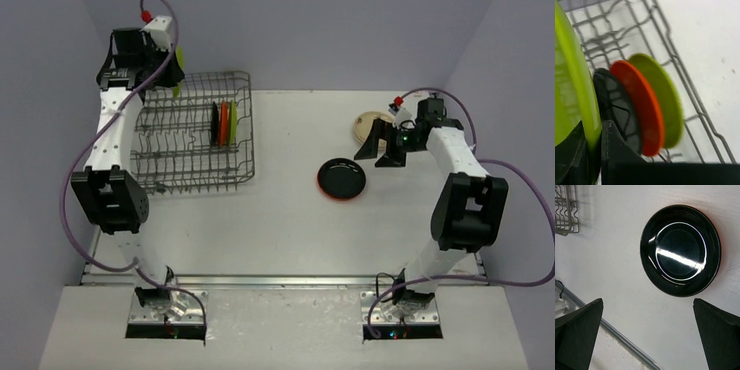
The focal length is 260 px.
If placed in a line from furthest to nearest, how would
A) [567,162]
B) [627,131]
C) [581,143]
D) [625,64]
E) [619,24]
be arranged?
[619,24] > [625,64] > [627,131] > [581,143] > [567,162]

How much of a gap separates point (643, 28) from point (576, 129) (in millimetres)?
386

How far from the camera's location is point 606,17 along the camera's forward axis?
0.463 meters

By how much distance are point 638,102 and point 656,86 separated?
41 millimetres

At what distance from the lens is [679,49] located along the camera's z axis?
49.0cm

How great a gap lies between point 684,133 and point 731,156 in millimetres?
90

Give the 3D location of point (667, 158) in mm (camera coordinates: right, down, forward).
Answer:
(32, 110, 435)

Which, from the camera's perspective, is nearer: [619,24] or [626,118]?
[626,118]

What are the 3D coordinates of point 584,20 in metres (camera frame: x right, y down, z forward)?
(-0.114, -0.131, 0.455)

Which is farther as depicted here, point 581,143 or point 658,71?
point 658,71

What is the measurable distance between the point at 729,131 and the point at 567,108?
0.358 metres

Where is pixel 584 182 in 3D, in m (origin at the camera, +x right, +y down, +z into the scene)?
(-0.027, 0.039, 0.107)

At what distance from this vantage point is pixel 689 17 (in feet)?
1.668

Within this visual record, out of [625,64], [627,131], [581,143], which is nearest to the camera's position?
[581,143]

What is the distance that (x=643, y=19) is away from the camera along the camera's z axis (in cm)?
48.5

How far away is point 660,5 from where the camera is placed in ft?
1.645

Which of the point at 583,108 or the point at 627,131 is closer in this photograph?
the point at 583,108

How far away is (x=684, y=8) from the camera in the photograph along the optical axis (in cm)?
51.1

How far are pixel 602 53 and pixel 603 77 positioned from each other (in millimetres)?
106

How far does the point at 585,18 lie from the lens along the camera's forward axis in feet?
1.496

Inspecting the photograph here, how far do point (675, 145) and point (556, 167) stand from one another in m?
0.316

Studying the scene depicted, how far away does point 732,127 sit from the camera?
1.576 ft

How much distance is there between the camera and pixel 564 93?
0.190 metres
